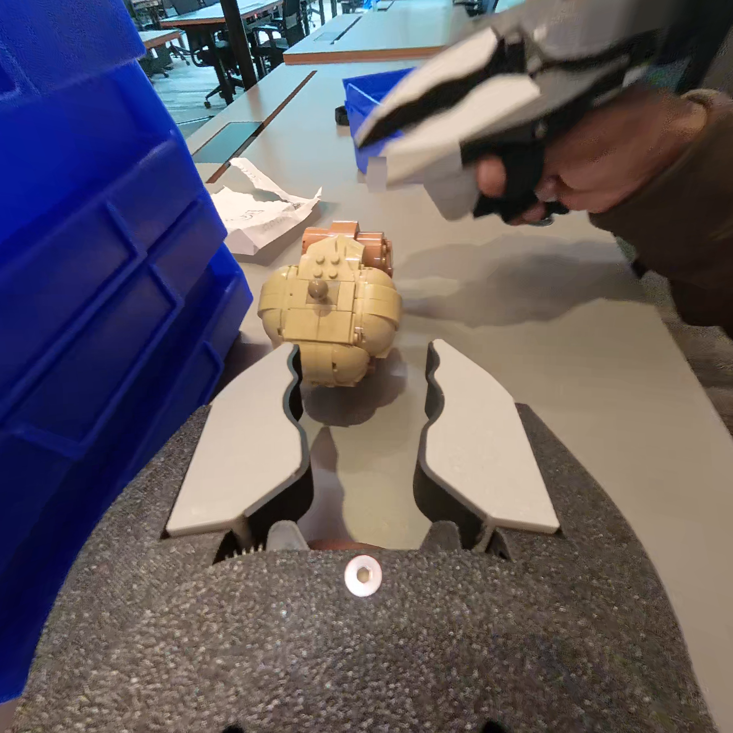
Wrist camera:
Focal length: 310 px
Depth reading at the point at <297, 506>?
A) 46 millimetres
B) 18 millimetres
C) 73 millimetres
D) 29 millimetres
C
The point at <431, 235> or the grey table @ <515, 376>, farther from camera?
A) the grey table @ <515, 376>
B) the point at <431, 235>
B
i need the depth for the point at <12, 168>
A) 11 millimetres
B) 22 millimetres
C) 45 millimetres
D) 93 millimetres
D
depth check: the point at <328, 9> beyond the point at <523, 5>?
A) No
B) Yes
B
What's the distance to the point at <716, 360> from the camera position?
A) 1185 millimetres
B) 2124 millimetres
A
I want to know how far the point at <173, 42> is from the camera.
A) 22745 millimetres
B) 50013 millimetres
C) 10344 millimetres
D) 4704 millimetres
D
